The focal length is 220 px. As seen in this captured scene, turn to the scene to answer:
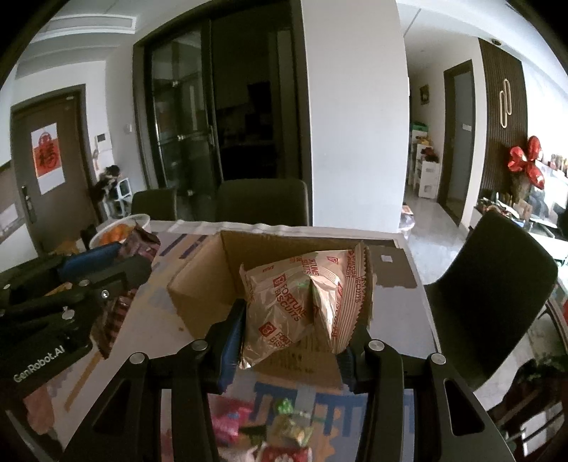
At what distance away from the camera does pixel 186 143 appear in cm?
157.8

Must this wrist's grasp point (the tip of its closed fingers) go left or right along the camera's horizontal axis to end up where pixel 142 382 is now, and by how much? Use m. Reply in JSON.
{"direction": "left", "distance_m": 0.049}

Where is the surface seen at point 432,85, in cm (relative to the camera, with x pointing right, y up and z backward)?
(241.0, 264.3, -229.0)

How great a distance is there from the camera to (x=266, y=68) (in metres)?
1.213

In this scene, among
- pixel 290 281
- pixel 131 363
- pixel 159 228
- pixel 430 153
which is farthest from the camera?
pixel 430 153

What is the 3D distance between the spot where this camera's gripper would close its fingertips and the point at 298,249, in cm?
19.3

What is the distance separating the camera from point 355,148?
1.187 metres

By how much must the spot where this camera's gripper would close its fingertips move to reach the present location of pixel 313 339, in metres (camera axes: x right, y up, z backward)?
(0.024, -0.052, -0.061)

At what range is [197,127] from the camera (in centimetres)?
147.4

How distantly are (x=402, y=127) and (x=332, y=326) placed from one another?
137.3 cm

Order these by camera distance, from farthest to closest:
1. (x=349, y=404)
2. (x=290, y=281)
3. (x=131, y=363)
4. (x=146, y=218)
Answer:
(x=146, y=218)
(x=349, y=404)
(x=290, y=281)
(x=131, y=363)

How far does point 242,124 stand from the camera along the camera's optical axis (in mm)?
1464

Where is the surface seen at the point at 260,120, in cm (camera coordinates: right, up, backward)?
(-19.6, 92.7, -143.9)

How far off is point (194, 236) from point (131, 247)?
0.593 metres

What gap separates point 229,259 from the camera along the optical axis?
1.217ft

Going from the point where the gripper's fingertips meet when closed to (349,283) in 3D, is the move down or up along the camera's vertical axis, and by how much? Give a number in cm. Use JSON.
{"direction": "up", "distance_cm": 1.9}

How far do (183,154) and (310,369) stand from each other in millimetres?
1931

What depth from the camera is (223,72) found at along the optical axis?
1239 millimetres

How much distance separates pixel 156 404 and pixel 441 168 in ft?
12.255

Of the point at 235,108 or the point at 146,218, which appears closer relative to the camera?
the point at 146,218

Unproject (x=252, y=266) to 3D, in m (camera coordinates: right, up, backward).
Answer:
(-0.057, -0.035, -0.361)

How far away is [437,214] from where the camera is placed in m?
2.467

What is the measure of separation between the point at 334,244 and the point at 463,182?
3.057 m

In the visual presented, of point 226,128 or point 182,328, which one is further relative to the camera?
point 226,128

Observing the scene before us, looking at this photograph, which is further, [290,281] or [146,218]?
[146,218]

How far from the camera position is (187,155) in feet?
5.371

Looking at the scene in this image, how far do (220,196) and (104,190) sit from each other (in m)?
1.852
